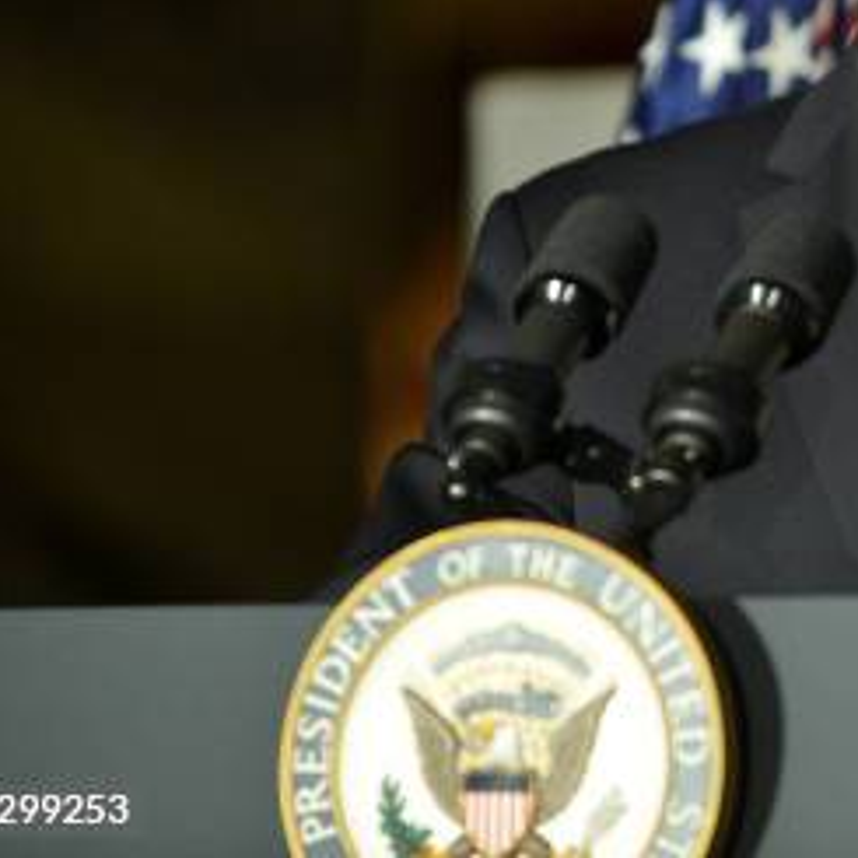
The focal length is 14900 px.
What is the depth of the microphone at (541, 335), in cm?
593.0
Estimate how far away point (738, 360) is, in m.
5.905
